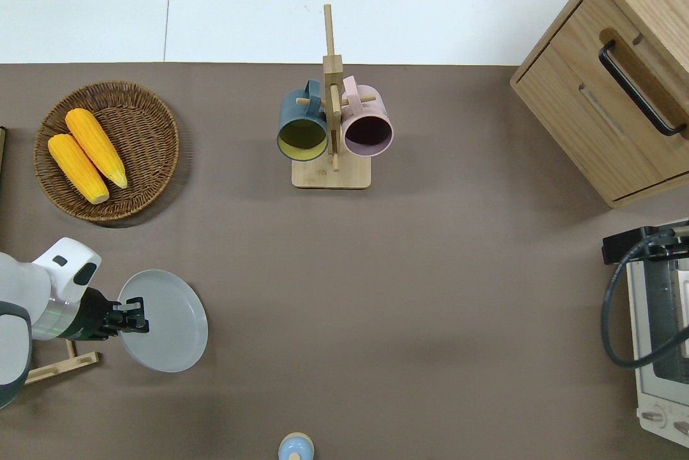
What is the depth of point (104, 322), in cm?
64.2
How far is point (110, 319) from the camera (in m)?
0.647
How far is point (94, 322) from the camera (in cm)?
60.4
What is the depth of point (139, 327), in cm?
72.0
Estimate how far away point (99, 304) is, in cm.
61.1
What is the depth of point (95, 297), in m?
0.611
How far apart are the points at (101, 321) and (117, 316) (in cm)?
3.3
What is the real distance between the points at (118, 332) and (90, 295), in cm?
12.1
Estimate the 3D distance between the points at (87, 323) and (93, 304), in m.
0.026
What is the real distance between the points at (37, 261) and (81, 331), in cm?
10.8
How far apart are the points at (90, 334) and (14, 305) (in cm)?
14.7
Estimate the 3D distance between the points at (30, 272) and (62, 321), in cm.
7.3
